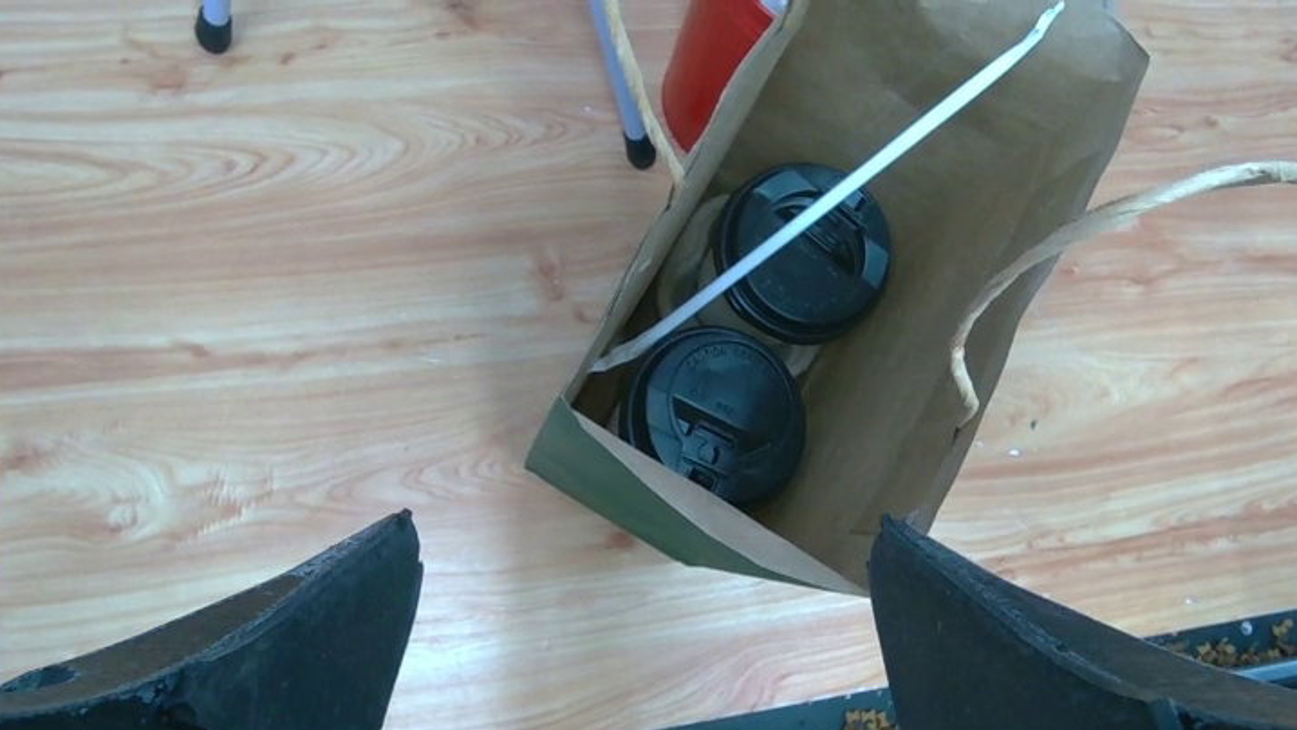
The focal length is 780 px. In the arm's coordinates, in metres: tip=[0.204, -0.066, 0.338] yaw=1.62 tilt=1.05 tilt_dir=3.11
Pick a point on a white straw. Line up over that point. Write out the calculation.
White straw: at (974, 85)
Where the gripper would land: (563, 551)
Gap right in the picture: about 0.121 m
Gap up in the picture: about 0.155 m
Picture right, in the arm's axes = (cos(yaw), sin(yaw)) = (cos(1.62), sin(1.62)) = (-0.049, 0.999)
Picture up, in the arm's axes = (-sin(yaw), cos(yaw)) = (-0.999, -0.049)
Move = gap right * picture right + gap up * picture up = 0.121 * (-0.049, 0.999) + 0.155 * (-0.999, -0.049) = (-0.161, 0.113) m
Goal = tip + move = (0.204, -0.066) + (-0.161, 0.113) = (0.043, 0.047) m
Distance to move = sqrt((-0.161)^2 + 0.113^2) = 0.197 m
Lined up already (within 0.02 m)? 0.197 >= 0.02, so no
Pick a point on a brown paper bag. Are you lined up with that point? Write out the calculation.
Brown paper bag: at (853, 64)
Where the gripper would land: (563, 551)
Gap right in the picture: about 0.106 m
Gap up in the picture: about 0.204 m
Picture right, in the arm's axes = (cos(yaw), sin(yaw)) = (cos(1.62), sin(1.62)) = (-0.049, 0.999)
Picture up, in the arm's axes = (-sin(yaw), cos(yaw)) = (-0.999, -0.049)
Move = gap right * picture right + gap up * picture up = 0.106 * (-0.049, 0.999) + 0.204 * (-0.999, -0.049) = (-0.209, 0.096) m
Goal = tip + move = (0.204, -0.066) + (-0.209, 0.096) = (-0.005, 0.030) m
Distance to move = sqrt((-0.209)^2 + 0.096^2) = 0.230 m
Lined up (within 0.02 m)? 0.230 >= 0.02, so no
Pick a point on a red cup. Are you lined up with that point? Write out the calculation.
Red cup: at (714, 44)
Where the gripper would land: (563, 551)
Gap right in the picture: about 0.065 m
Gap up in the picture: about 0.268 m
Picture right, in the arm's axes = (cos(yaw), sin(yaw)) = (cos(1.62), sin(1.62)) = (-0.049, 0.999)
Picture up, in the arm's axes = (-sin(yaw), cos(yaw)) = (-0.999, -0.049)
Move = gap right * picture right + gap up * picture up = 0.065 * (-0.049, 0.999) + 0.268 * (-0.999, -0.049) = (-0.271, 0.052) m
Goal = tip + move = (0.204, -0.066) + (-0.271, 0.052) = (-0.067, -0.014) m
Distance to move = sqrt((-0.271)^2 + 0.052^2) = 0.276 m
Lined up (within 0.02 m)? 0.276 >= 0.02, so no
